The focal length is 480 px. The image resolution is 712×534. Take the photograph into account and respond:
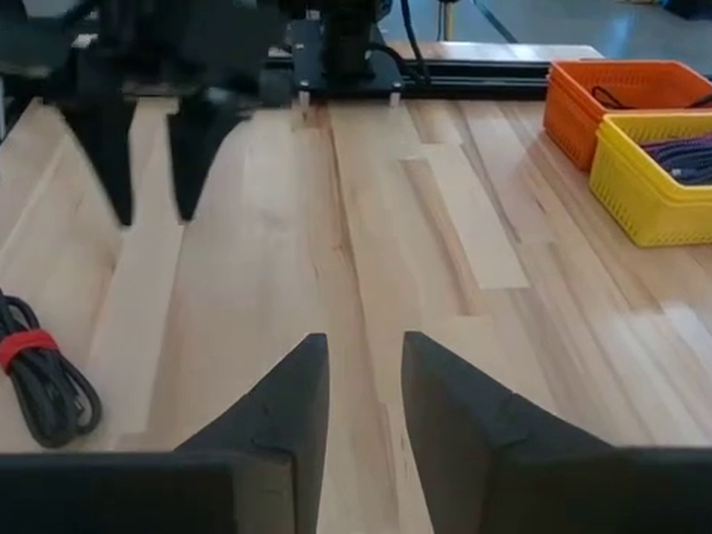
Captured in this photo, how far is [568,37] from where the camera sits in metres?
3.240

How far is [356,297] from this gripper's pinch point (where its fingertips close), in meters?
0.248

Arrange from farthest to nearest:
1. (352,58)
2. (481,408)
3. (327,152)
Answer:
(352,58), (327,152), (481,408)

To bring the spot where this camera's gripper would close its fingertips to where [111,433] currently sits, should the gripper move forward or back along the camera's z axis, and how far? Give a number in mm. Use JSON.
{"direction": "forward", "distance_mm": 156}

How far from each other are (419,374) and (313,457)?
2.9 cm

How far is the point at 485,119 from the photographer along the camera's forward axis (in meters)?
0.569

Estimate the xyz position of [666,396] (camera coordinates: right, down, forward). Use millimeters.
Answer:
(202, 85, 325)

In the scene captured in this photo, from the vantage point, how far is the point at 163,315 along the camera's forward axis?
327 millimetres

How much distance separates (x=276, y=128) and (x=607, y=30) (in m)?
3.685

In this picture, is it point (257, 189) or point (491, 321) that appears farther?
point (257, 189)

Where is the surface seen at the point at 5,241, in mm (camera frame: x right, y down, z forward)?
(-278, -21, 361)

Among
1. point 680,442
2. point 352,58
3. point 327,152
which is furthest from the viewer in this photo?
point 352,58

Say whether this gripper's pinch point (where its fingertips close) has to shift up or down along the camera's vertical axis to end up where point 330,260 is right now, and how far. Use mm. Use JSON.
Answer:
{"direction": "up", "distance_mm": 24}

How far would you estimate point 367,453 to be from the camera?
10.84 inches

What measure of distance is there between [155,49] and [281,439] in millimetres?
245

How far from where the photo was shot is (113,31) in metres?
0.236

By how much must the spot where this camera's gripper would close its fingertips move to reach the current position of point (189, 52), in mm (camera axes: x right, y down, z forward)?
(-90, -131, 135)

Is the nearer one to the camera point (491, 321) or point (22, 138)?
point (491, 321)

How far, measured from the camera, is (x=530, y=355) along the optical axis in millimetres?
337

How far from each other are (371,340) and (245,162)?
9.28 inches

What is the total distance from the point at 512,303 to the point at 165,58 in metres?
0.284

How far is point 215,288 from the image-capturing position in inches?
13.76

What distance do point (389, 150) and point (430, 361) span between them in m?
0.436

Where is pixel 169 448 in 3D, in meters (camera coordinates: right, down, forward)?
(-0.105, 0.103, 0.264)

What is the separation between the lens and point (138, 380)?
291 mm

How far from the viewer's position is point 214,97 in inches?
11.05

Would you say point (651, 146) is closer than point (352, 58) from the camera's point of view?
Yes
